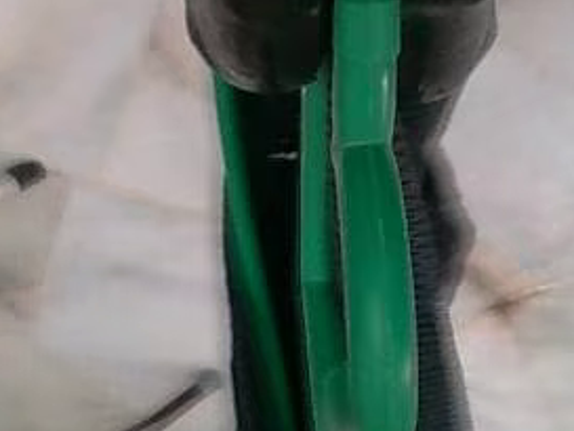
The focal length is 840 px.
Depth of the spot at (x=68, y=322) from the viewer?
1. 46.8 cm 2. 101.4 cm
2.
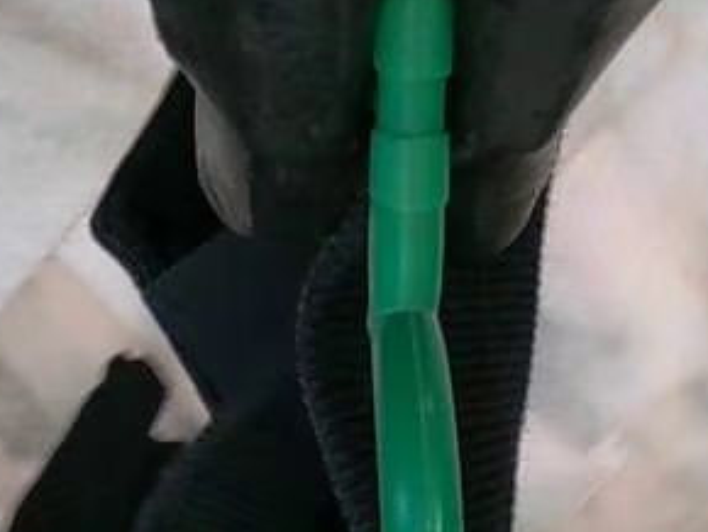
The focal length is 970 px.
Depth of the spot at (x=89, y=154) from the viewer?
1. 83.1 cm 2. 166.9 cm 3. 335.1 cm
1.
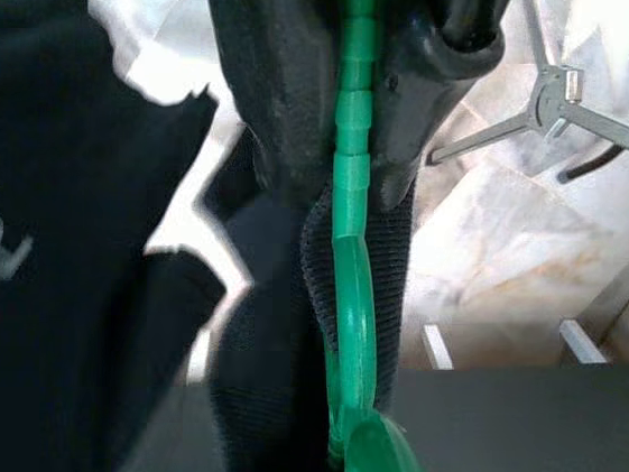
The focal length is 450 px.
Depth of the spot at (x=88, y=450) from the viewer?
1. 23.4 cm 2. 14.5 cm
1.
